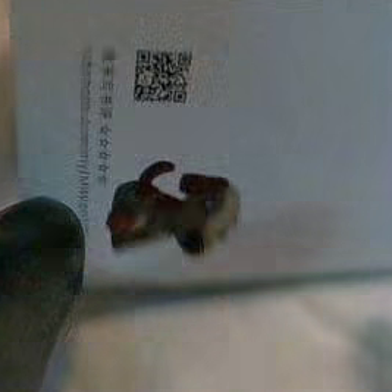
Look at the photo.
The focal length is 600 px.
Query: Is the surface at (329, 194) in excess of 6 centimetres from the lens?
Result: yes
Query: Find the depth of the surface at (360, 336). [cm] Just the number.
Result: 12.6
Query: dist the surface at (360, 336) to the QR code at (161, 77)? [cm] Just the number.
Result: 7.0
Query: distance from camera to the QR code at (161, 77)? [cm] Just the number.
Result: 10.4
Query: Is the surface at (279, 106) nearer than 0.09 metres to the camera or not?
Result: no
